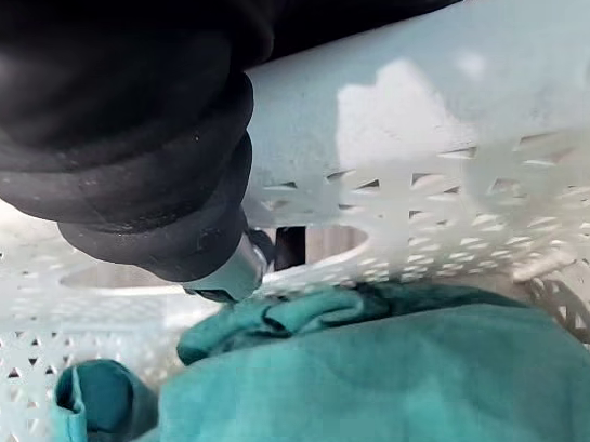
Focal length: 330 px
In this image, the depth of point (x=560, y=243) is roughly 16 cm.
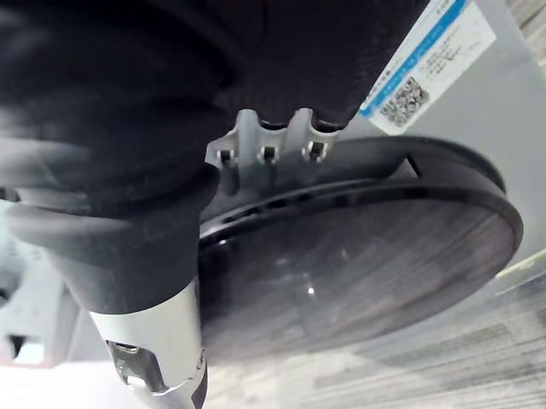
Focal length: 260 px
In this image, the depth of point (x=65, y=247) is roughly 6 cm.
